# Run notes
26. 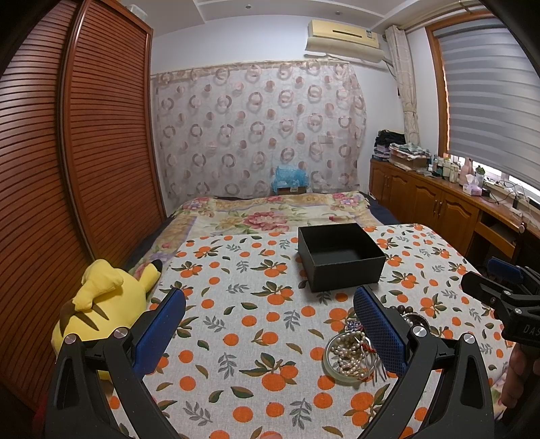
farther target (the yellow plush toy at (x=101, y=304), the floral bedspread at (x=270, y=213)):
the floral bedspread
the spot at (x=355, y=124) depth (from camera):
6.4 feet
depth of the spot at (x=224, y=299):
1.0 feet
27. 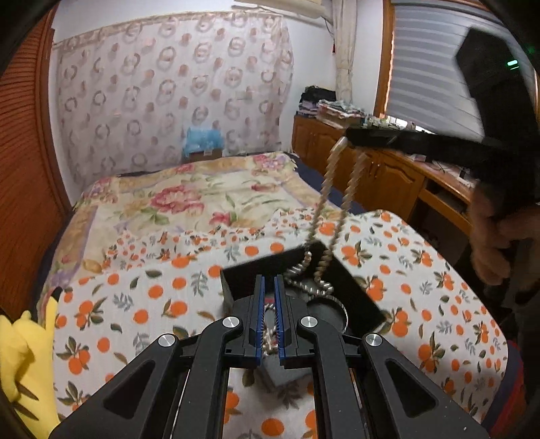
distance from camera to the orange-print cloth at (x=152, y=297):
0.7 feet
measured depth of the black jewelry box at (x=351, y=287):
0.7 feet
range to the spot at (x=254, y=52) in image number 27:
4.6 feet
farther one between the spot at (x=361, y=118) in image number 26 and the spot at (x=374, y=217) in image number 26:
the spot at (x=361, y=118) in image number 26
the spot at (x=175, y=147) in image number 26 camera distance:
6.4 feet
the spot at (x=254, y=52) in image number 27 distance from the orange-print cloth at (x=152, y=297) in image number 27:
6.9 feet
